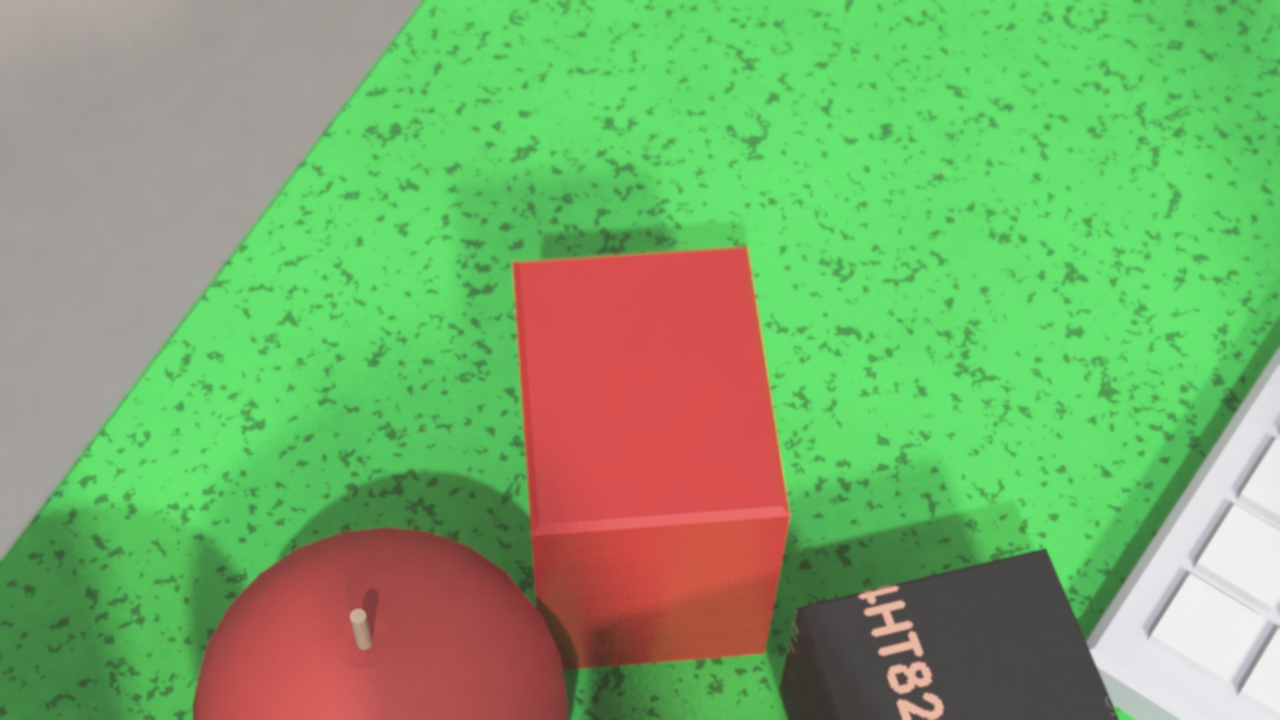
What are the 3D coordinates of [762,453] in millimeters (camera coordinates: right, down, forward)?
(21, 16, 327)

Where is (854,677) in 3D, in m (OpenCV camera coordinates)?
(0.037, 0.055, 0.327)

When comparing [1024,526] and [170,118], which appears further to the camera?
[170,118]

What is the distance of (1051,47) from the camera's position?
18.12 inches

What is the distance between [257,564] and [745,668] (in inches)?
3.97

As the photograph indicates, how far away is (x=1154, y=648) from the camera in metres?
0.360

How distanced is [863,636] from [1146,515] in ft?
0.296

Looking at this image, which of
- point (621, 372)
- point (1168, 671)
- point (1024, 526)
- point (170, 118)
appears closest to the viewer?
point (621, 372)

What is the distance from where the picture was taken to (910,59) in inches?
18.01

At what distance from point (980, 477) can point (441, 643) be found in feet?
0.449

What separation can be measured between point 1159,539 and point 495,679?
0.143 m

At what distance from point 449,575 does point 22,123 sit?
1.351 metres

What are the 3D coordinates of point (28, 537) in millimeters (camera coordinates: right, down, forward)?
(-125, 36, 383)

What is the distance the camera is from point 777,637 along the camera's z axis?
37.4 cm

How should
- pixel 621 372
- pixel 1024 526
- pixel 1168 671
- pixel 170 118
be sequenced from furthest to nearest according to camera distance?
pixel 170 118, pixel 1024 526, pixel 1168 671, pixel 621 372

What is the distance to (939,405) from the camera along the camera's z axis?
1.327 ft

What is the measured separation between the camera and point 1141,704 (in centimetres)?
35.9

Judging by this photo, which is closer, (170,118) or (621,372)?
(621,372)

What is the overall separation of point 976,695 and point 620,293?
0.096 metres

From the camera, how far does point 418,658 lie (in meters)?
0.307

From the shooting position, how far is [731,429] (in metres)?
0.329

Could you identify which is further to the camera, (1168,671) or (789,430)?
(789,430)

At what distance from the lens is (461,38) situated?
45.8cm
